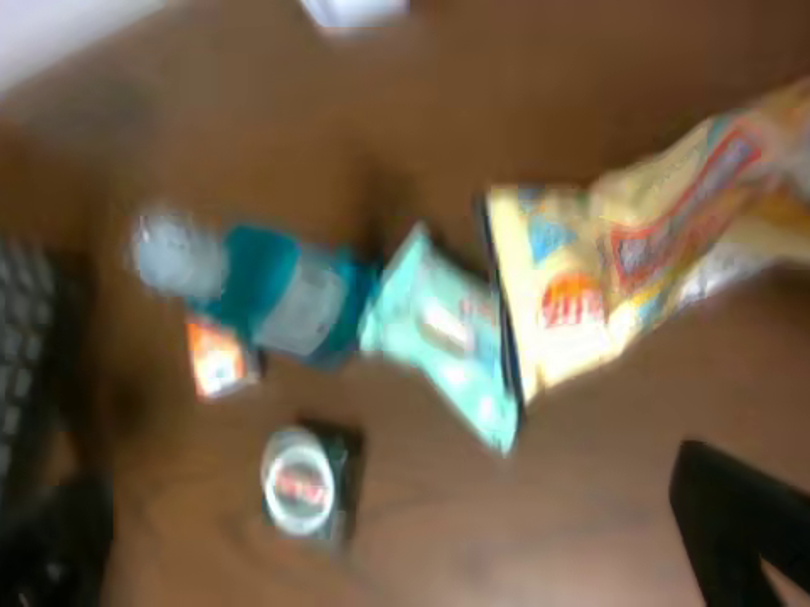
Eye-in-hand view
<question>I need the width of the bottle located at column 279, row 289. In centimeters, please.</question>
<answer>5.8</answer>
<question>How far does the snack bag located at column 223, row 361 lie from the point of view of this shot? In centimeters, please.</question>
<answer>41.5</answer>
